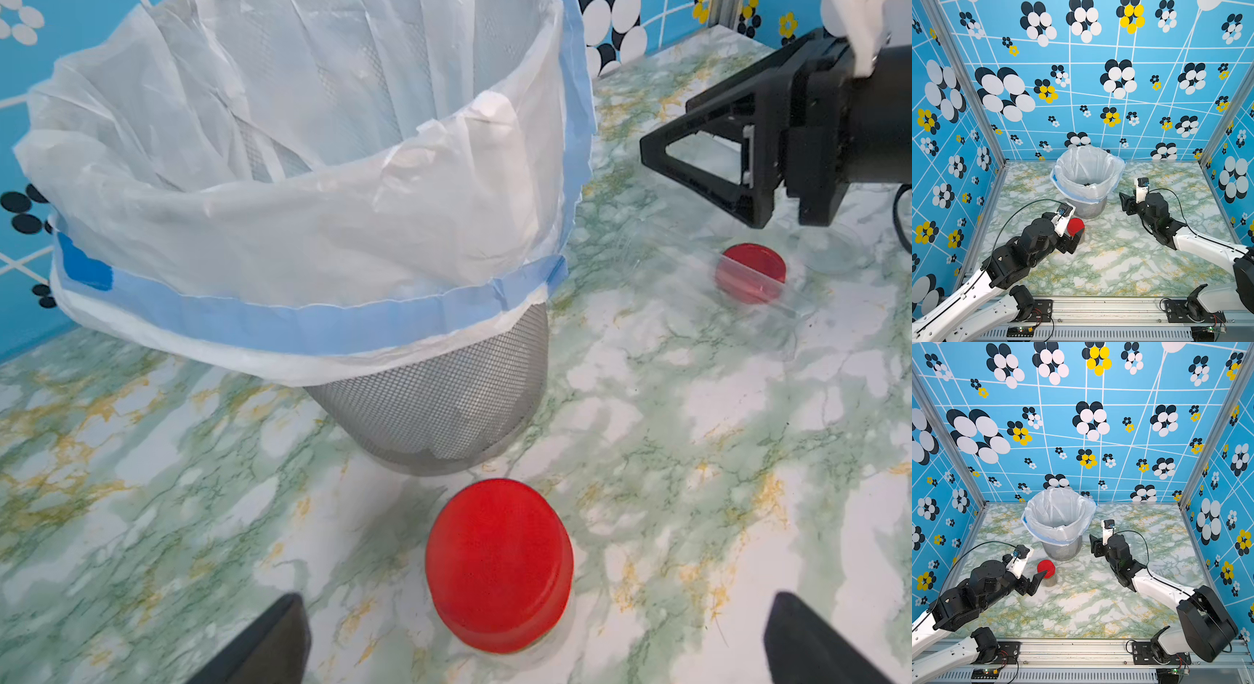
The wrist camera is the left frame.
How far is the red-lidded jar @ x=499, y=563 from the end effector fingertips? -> My estimate: 5.6 inches.
